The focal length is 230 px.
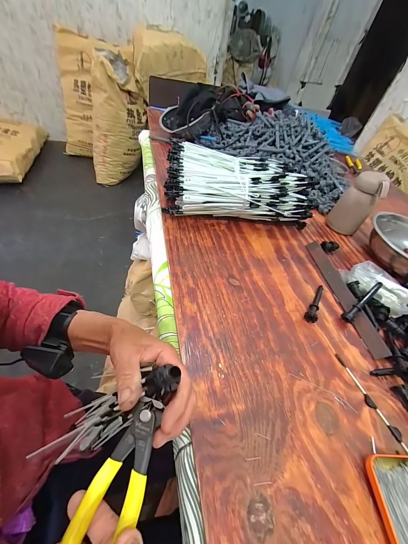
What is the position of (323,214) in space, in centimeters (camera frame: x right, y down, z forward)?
(34.8, -16.8, 66.5)

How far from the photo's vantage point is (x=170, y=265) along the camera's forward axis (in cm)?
43.8

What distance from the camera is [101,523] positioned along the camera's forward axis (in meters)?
0.177

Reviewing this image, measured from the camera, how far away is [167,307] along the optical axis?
0.395m

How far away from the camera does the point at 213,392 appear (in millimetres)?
304

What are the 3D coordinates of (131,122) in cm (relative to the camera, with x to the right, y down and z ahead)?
(-58.8, -121.6, 186.5)

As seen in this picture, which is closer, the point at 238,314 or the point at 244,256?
the point at 238,314

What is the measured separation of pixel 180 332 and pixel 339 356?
0.259 m

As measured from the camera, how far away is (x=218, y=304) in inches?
15.57

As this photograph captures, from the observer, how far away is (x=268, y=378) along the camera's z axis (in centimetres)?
32.7

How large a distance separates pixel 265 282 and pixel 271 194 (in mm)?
196

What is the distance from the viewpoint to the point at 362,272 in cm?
46.3

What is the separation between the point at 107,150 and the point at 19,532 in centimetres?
225.0

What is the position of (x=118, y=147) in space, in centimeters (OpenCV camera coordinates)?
(-72.9, -106.0, 195.8)

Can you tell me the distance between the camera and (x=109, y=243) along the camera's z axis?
1543 millimetres

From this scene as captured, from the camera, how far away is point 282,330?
0.382 meters

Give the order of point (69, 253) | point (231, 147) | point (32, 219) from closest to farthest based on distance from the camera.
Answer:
point (231, 147) → point (69, 253) → point (32, 219)

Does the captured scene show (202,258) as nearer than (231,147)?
Yes

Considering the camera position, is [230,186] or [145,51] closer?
[230,186]

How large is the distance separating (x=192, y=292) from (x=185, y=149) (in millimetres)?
370

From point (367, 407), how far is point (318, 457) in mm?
109

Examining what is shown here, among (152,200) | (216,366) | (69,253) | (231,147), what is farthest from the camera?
(69,253)

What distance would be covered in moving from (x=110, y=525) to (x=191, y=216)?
0.509 meters
